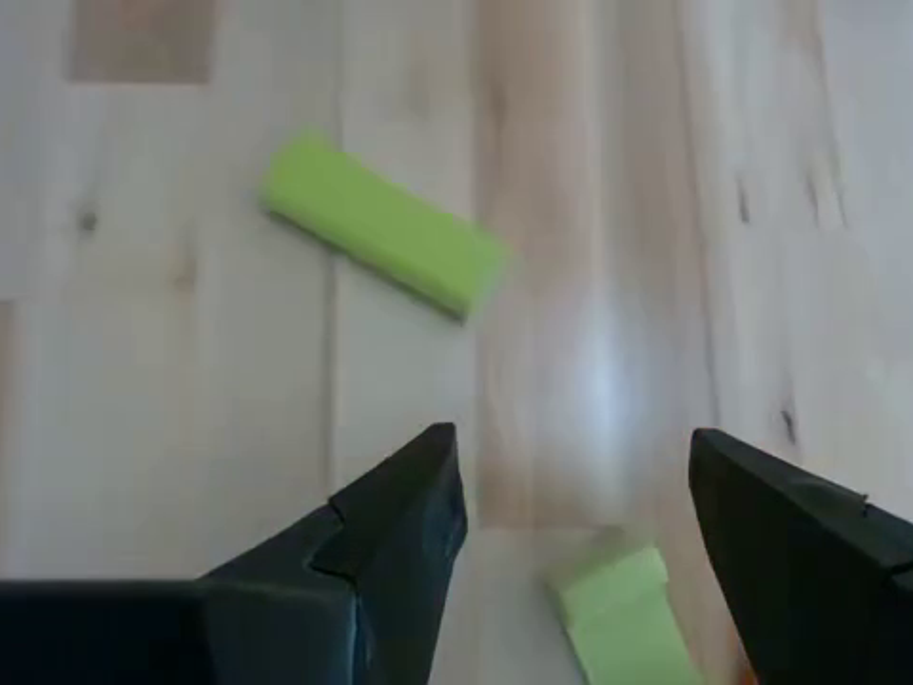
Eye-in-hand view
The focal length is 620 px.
Operator: How much should the hand move in the plane perpendicular to the gripper's axis to point right at the light green block at pixel 427,248?
Robot: 4.0 cm to the left, then 1.8 cm up
Operator: How much does the wrist need to advance for the fingertips to be even with the light green block at pixel 427,248?
Robot: 9.0 cm
